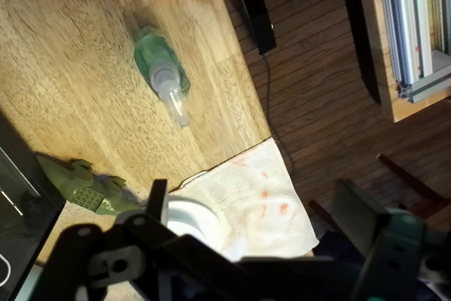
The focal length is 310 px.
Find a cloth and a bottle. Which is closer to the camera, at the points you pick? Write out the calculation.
Cloth: at (246, 190), depth ≈ 49.9 cm
Bottle: at (157, 61), depth ≈ 27.3 cm
Depths: 27.3 < 49.9
Answer: bottle
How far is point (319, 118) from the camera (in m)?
1.49
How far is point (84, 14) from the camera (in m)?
0.36
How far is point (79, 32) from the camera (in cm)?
36.5
